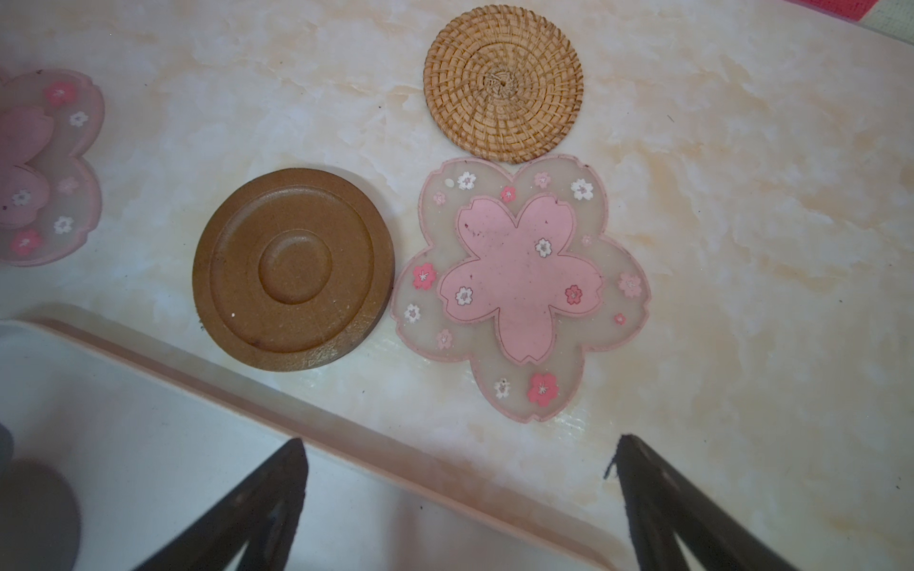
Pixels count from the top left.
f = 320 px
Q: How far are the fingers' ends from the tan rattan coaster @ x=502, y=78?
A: 22 centimetres
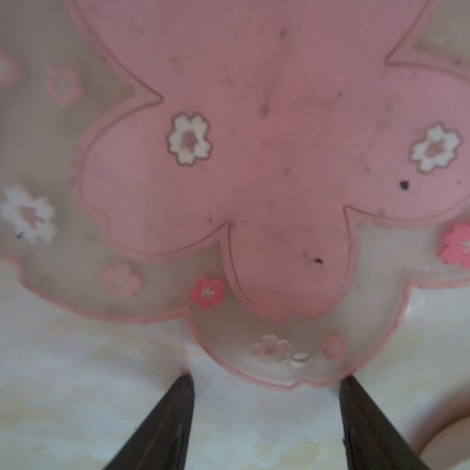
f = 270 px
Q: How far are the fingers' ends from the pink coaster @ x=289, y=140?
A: 8 centimetres
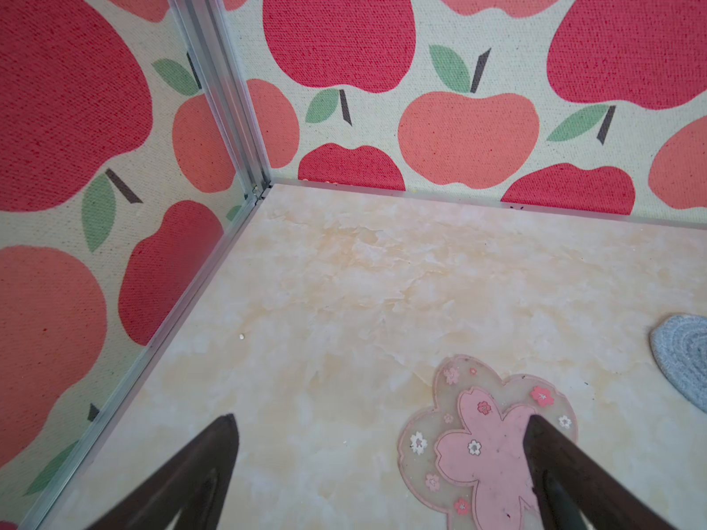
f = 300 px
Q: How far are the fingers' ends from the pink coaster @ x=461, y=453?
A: 18 centimetres
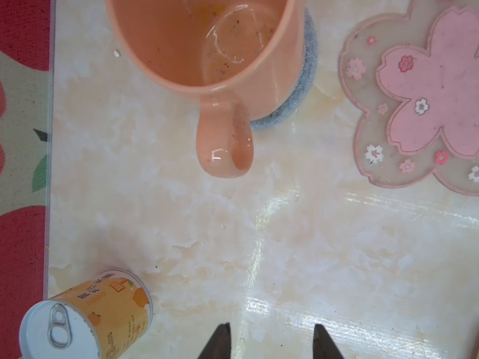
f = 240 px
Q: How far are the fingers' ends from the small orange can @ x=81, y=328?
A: 17 centimetres
